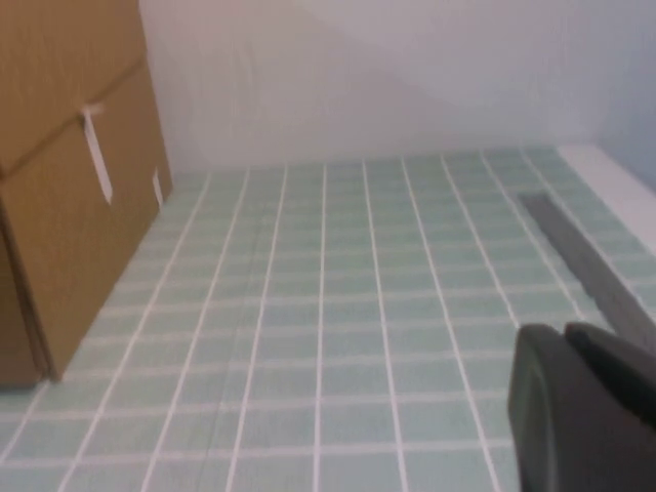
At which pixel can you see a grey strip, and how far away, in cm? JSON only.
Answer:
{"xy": [584, 256], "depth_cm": 55.4}

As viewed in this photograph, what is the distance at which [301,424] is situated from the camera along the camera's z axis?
0.387 metres

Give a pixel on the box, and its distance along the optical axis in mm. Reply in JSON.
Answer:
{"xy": [62, 204], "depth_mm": 459}

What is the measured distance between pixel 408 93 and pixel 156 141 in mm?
315

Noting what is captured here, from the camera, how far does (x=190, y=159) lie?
2.655 ft

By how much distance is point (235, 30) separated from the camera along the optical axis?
0.740 m

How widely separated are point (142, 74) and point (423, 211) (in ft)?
1.120

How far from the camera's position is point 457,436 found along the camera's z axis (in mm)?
371

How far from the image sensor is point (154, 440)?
1.264ft

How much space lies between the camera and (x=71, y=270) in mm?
469

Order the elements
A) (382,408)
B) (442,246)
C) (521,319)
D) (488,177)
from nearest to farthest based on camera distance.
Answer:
(382,408), (521,319), (442,246), (488,177)

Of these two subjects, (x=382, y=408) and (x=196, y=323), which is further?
(x=196, y=323)

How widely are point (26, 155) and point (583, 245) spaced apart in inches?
18.40

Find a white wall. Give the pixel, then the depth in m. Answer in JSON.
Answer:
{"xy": [390, 73], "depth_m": 0.766}

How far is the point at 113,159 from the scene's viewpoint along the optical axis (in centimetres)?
57.0

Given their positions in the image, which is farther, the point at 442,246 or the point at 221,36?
the point at 221,36

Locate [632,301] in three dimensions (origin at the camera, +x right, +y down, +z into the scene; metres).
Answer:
(0.244, 0.033, 0.485)

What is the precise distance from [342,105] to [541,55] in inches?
9.77

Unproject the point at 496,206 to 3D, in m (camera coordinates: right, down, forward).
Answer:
(0.189, -0.056, 0.661)

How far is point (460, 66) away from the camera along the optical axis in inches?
30.10
